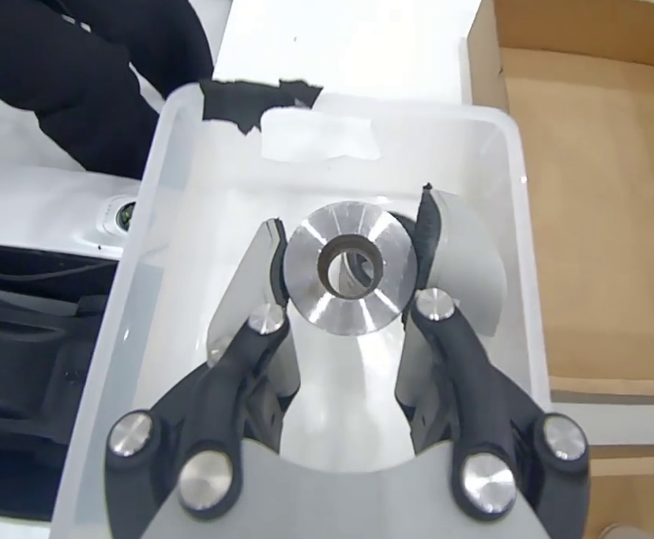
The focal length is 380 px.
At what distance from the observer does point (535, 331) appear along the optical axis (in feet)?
0.541

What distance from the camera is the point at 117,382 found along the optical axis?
18.0cm

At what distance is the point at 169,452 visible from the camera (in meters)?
0.077

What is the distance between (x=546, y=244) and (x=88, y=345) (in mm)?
622

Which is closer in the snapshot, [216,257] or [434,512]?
[434,512]

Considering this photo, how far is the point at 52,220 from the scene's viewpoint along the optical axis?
54.3cm

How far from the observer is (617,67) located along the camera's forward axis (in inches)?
12.35

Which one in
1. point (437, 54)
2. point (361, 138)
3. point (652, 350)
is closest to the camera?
point (361, 138)

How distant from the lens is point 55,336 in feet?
1.932

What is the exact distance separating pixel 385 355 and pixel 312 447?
0.071m

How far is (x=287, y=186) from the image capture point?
29.1cm

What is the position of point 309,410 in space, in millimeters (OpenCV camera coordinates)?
(-12, 89, 252)

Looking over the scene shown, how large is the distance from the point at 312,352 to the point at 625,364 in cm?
21.8

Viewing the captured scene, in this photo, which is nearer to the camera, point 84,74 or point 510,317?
point 510,317

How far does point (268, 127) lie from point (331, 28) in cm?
19.3

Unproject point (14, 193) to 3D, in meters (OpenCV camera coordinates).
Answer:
(-0.457, -0.110, 0.567)

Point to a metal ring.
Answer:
(351, 314)

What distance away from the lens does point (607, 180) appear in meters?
0.283
